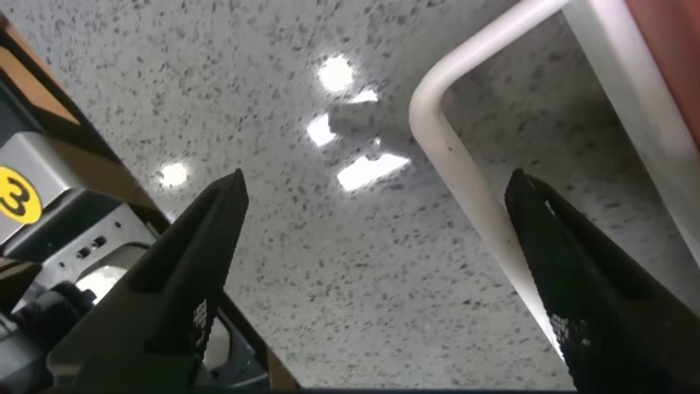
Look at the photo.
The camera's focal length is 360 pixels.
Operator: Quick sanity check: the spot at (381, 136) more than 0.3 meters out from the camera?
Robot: no
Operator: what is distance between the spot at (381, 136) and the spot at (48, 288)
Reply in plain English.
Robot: Taking depth into account, the spot at (381, 136) and the spot at (48, 288) are 0.408 meters apart.
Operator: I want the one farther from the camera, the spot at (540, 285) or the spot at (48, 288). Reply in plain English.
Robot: Of the spot at (540, 285) and the spot at (48, 288), the one sitting further away is the spot at (48, 288).
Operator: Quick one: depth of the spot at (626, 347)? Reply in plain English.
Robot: The spot at (626, 347) sits 0.071 meters from the camera.
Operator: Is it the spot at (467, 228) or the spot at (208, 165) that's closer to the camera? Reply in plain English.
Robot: Checking the spot at (467, 228) against the spot at (208, 165), the one with less depth is the spot at (467, 228).
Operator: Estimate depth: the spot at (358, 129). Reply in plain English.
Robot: The spot at (358, 129) appears at a camera distance of 0.156 meters.
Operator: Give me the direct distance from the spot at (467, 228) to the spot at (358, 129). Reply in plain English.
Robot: Straight-line distance, the spot at (467, 228) to the spot at (358, 129): 0.066 meters.
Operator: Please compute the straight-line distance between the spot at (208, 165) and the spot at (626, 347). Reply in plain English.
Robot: The real-world distance between the spot at (208, 165) and the spot at (626, 347) is approximately 0.183 meters.
